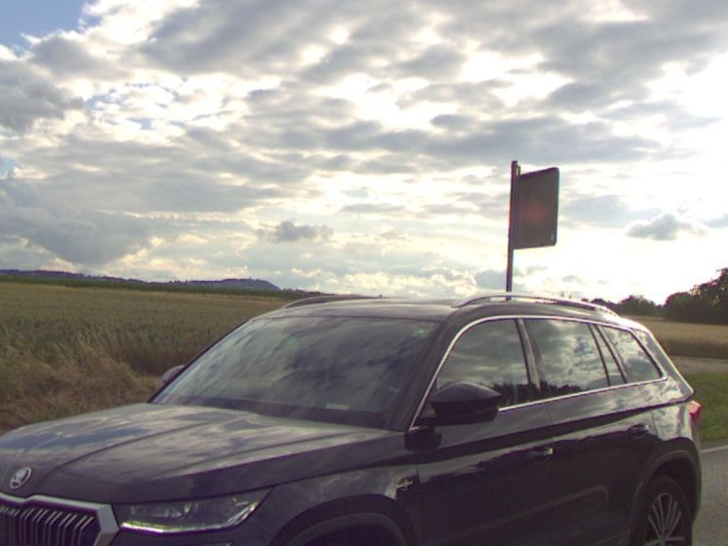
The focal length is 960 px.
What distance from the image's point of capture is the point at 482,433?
4.13 meters

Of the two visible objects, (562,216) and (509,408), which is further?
(562,216)

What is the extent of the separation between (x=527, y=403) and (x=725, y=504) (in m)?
5.07

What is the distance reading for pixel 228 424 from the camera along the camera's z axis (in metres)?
3.80

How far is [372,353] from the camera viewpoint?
5497 millimetres

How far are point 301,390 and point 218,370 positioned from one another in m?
0.73

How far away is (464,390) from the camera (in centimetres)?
499

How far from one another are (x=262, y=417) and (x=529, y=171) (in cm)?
1062

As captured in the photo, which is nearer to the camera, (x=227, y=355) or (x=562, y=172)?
(x=227, y=355)

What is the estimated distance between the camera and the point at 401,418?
3.99m

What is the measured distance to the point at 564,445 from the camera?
4.70m

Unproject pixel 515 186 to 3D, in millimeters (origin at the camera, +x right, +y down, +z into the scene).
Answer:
(1995, -1120, 13944)

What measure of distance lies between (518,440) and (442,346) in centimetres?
51

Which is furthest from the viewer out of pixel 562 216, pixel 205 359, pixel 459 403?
pixel 562 216

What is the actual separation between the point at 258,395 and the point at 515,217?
32.2ft

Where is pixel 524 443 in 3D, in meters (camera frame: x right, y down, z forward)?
(0.70, 0.74, 4.51)

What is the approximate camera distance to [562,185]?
13376mm

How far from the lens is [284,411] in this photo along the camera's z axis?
4123 mm

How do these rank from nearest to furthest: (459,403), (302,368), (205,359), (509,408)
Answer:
1. (459,403)
2. (509,408)
3. (205,359)
4. (302,368)

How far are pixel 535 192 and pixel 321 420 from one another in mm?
10576

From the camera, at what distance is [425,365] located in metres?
4.19

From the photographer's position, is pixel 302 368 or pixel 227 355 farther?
pixel 302 368

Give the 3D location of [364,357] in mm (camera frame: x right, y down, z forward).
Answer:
(-7, 461, 5538)
